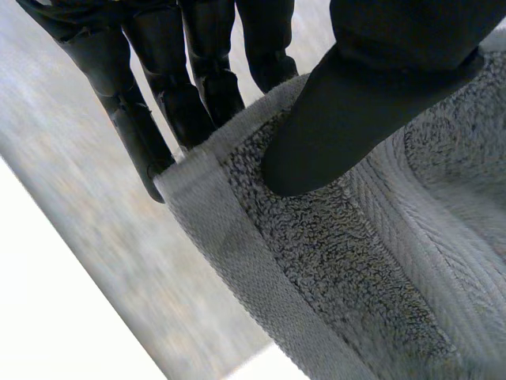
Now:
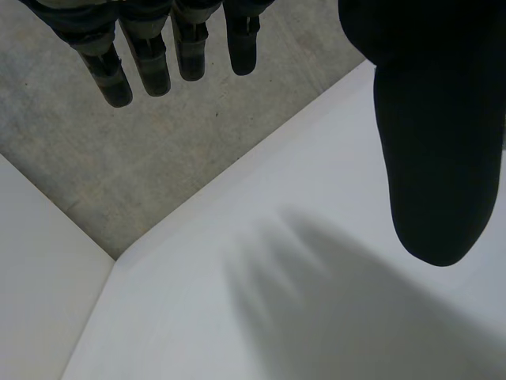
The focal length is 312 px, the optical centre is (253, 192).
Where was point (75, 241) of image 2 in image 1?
out of view
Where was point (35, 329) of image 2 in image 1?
out of view
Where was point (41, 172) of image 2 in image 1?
[139, 320]
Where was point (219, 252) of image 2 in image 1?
out of view
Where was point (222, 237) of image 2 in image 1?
out of view
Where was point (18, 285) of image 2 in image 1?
out of view
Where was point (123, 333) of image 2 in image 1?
out of view
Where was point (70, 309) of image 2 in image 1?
out of view
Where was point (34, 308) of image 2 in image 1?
out of view
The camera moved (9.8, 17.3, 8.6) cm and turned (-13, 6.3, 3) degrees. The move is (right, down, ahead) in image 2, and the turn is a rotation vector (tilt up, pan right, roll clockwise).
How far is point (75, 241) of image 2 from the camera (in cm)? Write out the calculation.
Same point in image 1: out of view, so can't triangulate
Depth: about 57.1 cm
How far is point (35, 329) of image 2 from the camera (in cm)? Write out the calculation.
Same point in image 1: out of view, so can't triangulate
Depth: about 38.2 cm
